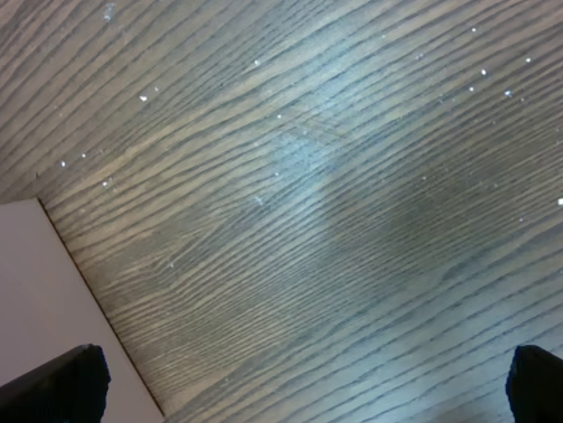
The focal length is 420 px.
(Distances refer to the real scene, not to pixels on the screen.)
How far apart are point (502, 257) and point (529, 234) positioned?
20 millimetres

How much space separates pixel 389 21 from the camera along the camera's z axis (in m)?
0.235

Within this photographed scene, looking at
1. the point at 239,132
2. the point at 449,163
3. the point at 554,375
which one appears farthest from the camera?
the point at 239,132

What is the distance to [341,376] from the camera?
28.0cm

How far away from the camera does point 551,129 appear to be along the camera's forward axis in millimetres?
226

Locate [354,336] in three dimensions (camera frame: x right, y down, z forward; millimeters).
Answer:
(48, 82, 273)

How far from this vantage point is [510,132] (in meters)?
0.231

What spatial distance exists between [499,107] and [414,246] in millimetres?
93

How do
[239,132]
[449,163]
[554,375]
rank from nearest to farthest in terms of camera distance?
[554,375] < [449,163] < [239,132]

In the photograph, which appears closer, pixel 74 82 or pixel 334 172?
pixel 334 172

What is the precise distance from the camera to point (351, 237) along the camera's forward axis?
262 mm

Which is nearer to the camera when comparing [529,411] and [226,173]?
[529,411]

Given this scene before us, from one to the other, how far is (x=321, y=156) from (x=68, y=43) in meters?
0.181

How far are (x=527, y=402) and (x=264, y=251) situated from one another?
0.664 ft

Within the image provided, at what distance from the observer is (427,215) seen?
0.818 feet

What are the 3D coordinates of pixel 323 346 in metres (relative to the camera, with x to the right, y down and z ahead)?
(0.028, 0.090, 0.279)

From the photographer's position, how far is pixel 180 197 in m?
0.282

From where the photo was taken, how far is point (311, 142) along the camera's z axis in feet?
0.842

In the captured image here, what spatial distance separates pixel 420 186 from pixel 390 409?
0.150 meters

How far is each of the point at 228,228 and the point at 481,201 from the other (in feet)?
0.517

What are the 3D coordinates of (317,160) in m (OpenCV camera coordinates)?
(0.023, -0.031, 0.258)

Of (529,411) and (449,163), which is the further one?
(449,163)

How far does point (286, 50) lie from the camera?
9.85 inches
